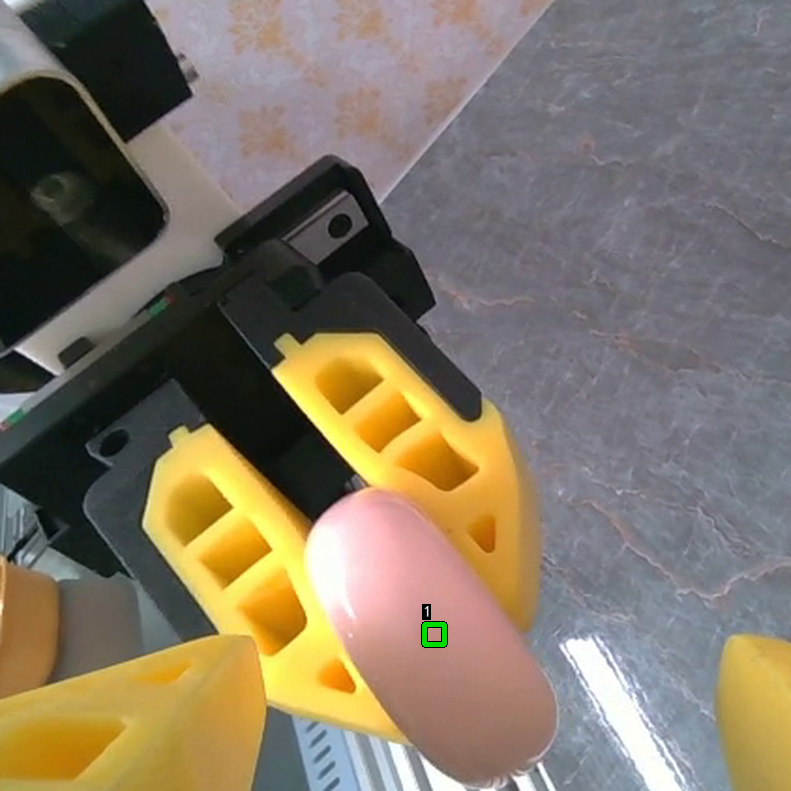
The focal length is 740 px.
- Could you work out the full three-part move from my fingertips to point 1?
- Left 0.8 centimetres / up 0.1 centimetres / forward 0.5 centimetres.
